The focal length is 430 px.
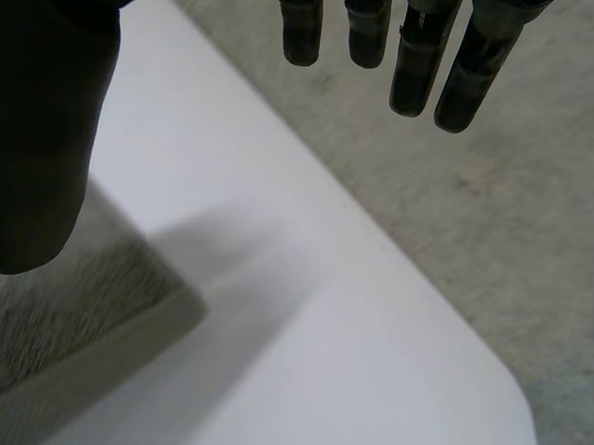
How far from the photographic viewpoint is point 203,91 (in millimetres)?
456

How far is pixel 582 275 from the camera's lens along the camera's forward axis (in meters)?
0.475

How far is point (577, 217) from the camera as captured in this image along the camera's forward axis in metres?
0.463

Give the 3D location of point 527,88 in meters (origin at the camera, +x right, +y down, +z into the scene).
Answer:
(0.239, -0.139, 0.450)

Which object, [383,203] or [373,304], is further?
[383,203]

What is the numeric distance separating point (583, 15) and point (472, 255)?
0.266m

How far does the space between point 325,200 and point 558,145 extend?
0.814 feet

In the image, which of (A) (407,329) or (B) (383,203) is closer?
(A) (407,329)

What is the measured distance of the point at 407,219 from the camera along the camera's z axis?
1.738 feet

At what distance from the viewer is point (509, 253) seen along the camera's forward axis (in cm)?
49.7

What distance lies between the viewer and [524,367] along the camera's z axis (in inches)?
20.55

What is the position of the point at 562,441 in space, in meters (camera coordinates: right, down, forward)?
(0.321, 0.265, 0.527)

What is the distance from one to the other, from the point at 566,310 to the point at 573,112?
0.217m

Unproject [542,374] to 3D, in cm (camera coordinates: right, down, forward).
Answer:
(29.0, 18.1, 51.7)

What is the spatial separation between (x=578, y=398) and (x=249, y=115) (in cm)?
50.5

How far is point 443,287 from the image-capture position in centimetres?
53.4

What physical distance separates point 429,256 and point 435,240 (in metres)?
0.022

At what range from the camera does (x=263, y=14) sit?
53.1cm

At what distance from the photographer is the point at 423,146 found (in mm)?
502

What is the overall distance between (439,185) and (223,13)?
0.349m

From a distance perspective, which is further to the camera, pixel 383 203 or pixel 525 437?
pixel 383 203
